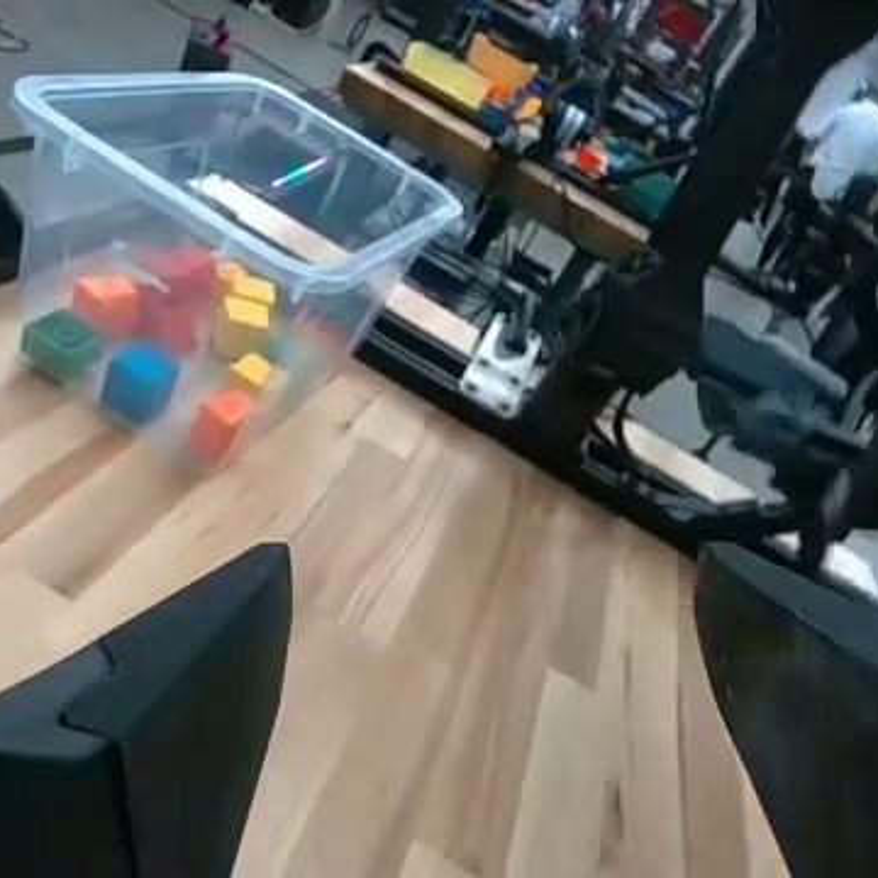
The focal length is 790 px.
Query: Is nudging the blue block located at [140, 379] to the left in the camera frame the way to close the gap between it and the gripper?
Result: No
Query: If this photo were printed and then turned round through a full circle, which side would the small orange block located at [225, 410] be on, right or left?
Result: Left
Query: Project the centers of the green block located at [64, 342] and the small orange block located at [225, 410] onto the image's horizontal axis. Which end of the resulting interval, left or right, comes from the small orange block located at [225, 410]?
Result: Right
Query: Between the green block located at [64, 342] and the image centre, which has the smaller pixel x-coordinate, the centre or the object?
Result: The object
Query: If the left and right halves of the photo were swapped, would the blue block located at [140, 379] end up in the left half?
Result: No
